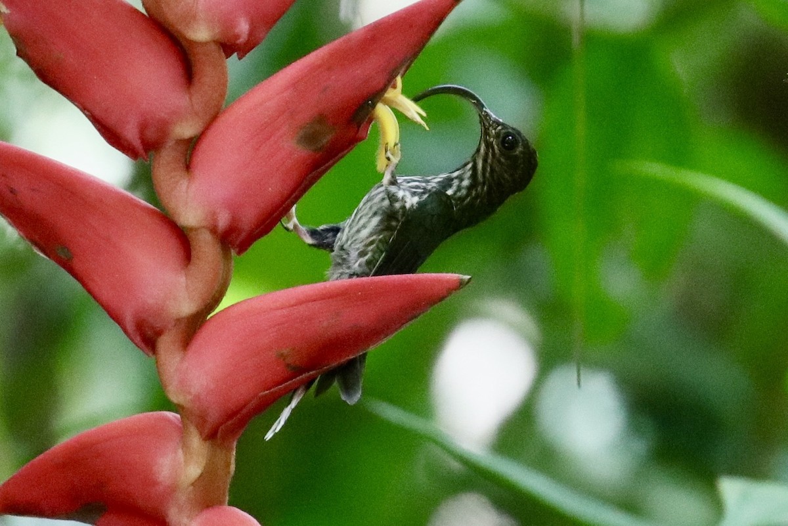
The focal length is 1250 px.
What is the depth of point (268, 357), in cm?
29.6
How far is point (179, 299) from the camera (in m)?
0.30
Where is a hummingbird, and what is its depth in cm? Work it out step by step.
Pixel: (417, 220)
Opposite edges: (265, 437), (502, 122)
Span in the image = sqrt((502 - 265)^2 + (437 - 122)^2) = 394 px
Real span: about 11.1 cm
Distance = focal length * real span / span in the image = 1250 * 11.1 / 394 = 35.2 cm
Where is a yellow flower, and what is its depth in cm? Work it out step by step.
Pixel: (393, 125)
Opposite edges: (383, 172), (401, 77)
Span in the image = sqrt((401 - 383)^2 + (172 - 77)^2) = 97 px
Real span: about 2.6 cm
Distance = focal length * real span / span in the image = 1250 * 2.6 / 97 = 33.5 cm
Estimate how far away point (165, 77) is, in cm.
30.0
